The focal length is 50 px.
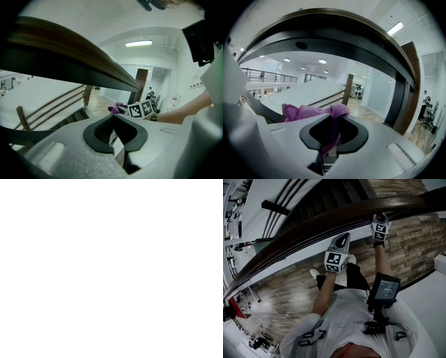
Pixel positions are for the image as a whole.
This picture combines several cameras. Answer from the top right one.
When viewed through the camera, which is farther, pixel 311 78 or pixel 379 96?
pixel 311 78

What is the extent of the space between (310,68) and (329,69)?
2.500 m

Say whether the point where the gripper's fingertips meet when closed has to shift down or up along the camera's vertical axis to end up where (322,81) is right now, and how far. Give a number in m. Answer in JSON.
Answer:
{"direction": "up", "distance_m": 0.245}

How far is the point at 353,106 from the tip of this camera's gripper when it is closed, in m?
2.688

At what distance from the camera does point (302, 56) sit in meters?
4.719

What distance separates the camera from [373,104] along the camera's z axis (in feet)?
7.657

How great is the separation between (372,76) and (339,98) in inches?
104.93

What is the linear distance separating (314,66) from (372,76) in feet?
18.896

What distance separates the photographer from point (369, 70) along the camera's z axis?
2.699 m

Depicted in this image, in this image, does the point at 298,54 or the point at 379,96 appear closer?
the point at 379,96

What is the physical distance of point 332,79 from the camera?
7537 mm

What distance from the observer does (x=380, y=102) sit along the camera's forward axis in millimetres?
1960

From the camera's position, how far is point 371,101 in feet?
8.346

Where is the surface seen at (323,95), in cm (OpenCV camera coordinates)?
(-34.5, 22.7, 149.0)

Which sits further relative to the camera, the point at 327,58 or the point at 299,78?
the point at 299,78

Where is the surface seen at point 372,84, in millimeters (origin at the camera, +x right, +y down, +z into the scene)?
(2158, -200, 2708)

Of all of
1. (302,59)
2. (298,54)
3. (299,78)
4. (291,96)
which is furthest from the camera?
(299,78)

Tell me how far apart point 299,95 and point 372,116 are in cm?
269.5

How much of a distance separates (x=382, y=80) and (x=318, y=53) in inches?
200.81

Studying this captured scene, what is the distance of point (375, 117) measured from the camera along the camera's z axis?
152.0 cm

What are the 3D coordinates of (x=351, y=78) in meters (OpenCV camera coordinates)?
(0.450, -0.252, 1.416)

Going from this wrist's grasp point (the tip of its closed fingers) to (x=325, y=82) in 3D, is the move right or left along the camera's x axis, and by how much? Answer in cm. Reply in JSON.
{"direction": "left", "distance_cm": 29.8}

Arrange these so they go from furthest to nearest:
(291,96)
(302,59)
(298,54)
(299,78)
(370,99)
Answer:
(299,78)
(302,59)
(298,54)
(370,99)
(291,96)

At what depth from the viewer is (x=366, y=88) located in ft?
9.026

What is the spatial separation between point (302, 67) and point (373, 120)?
771.1cm

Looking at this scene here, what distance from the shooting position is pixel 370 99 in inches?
104.95

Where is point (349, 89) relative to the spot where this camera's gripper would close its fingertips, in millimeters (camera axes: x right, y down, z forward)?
(399, -21, 1328)
